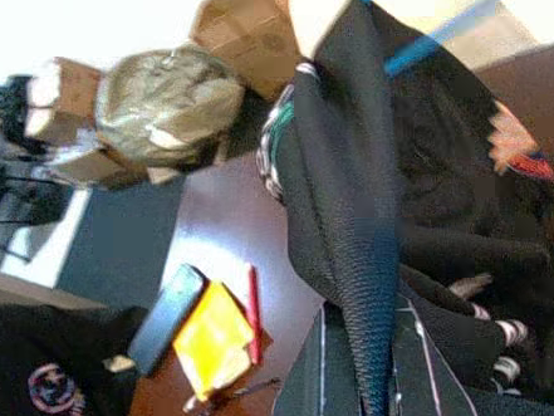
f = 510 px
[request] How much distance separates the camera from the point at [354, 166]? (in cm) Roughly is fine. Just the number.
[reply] 11
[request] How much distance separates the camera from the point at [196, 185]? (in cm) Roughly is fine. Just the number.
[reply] 90
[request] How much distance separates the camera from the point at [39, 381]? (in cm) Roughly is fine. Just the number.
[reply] 85
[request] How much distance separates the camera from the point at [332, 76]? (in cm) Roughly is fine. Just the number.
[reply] 14
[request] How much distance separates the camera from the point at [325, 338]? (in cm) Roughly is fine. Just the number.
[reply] 8
